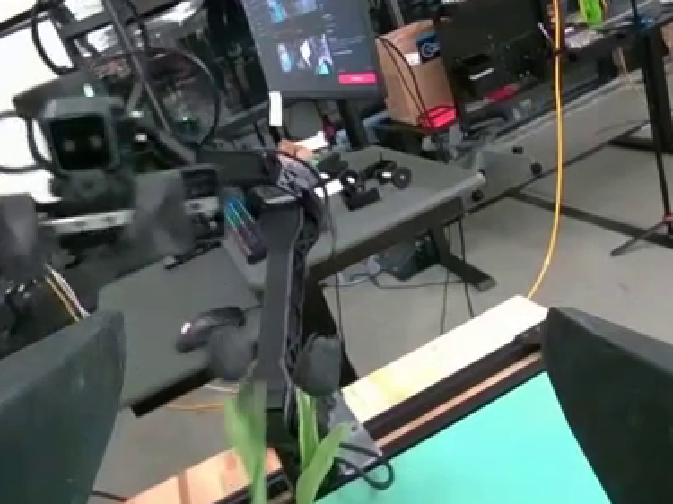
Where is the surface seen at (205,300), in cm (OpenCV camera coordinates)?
(-26.6, 9.7, 116.5)

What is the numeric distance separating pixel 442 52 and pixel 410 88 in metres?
0.185

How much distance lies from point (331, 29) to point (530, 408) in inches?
27.38

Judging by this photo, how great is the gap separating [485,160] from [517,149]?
239mm

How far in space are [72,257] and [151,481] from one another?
2.100 metres

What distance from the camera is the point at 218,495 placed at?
75.5 centimetres

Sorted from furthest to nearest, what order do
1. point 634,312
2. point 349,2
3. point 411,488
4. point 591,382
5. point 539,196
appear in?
1. point 539,196
2. point 634,312
3. point 349,2
4. point 411,488
5. point 591,382

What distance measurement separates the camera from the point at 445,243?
2971mm

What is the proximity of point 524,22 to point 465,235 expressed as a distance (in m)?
1.177

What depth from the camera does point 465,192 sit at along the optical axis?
3.475ft

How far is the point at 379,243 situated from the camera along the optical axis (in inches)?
40.20

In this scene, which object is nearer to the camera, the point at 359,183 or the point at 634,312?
the point at 359,183

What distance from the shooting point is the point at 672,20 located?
259.7 cm

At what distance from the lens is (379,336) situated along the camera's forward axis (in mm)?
2533

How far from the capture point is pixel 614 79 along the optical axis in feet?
14.580

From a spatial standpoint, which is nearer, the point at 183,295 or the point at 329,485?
the point at 329,485

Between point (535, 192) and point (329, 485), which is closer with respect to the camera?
point (329, 485)

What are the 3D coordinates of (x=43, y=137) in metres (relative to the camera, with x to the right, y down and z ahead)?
(-0.195, -0.077, 0.372)

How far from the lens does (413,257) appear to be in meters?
3.002

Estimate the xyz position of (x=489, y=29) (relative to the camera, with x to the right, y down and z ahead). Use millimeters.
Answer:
(587, -864, 2275)

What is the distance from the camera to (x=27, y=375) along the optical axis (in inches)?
2.85

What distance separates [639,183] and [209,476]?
2.875m

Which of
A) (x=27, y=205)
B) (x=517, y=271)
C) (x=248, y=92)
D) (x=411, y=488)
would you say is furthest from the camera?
(x=248, y=92)
